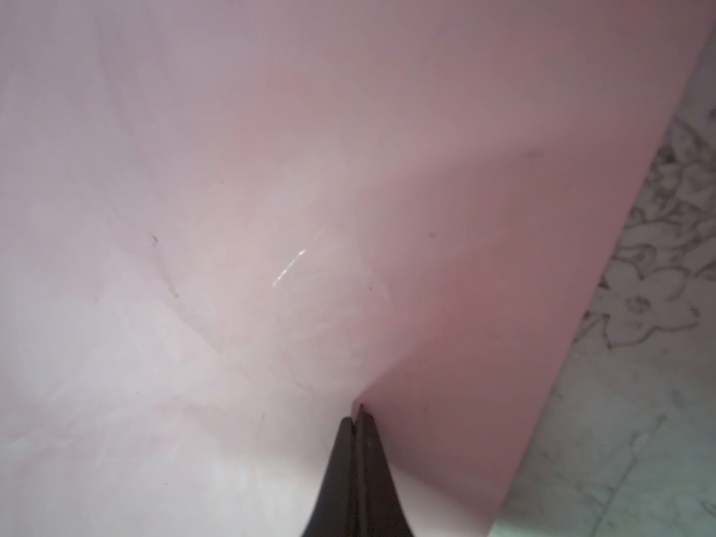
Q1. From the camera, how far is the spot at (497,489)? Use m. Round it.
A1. 0.09

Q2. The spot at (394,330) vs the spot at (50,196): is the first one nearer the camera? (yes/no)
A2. Yes

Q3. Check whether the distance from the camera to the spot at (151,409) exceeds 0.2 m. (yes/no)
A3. No

